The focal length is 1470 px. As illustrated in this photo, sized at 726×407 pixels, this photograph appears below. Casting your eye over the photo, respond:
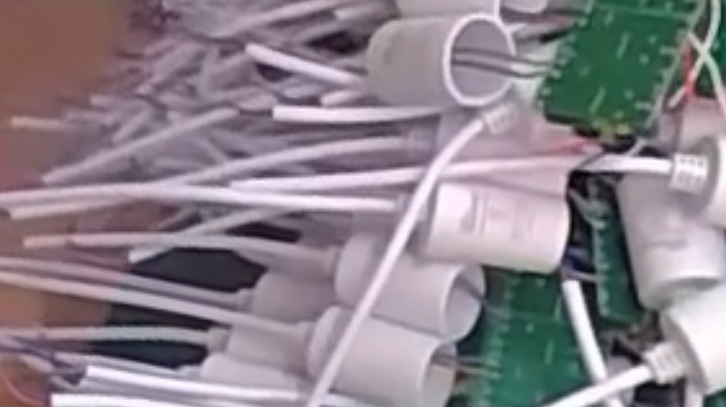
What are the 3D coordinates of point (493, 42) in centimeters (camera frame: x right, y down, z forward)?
(4.0, -5.0, 46.2)

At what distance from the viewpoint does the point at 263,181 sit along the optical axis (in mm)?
533

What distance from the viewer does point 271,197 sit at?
535mm

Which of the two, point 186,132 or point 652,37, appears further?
point 186,132

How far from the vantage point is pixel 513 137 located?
0.474 metres

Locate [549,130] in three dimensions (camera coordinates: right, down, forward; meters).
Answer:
(0.056, -0.022, 0.458)

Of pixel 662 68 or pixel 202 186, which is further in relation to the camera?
pixel 202 186

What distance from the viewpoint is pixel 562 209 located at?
1.591ft

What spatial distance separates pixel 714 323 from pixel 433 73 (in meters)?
0.115

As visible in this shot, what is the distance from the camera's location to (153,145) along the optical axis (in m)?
0.581

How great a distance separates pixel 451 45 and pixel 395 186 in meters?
0.050

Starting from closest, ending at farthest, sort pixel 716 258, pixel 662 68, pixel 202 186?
pixel 662 68
pixel 716 258
pixel 202 186

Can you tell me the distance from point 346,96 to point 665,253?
0.381 ft

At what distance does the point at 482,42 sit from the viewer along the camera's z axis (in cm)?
46.3

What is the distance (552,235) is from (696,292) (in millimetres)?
47

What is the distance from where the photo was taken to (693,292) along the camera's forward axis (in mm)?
462

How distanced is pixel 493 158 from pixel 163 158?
15.9cm

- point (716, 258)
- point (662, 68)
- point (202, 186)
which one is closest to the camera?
point (662, 68)

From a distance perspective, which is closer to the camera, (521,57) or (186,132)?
(521,57)

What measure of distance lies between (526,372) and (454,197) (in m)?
0.063

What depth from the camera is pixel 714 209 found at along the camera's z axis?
1.559 ft

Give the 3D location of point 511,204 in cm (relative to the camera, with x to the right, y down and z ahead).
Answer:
(4.7, 0.0, 47.9)

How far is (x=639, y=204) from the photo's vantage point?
48.0 cm
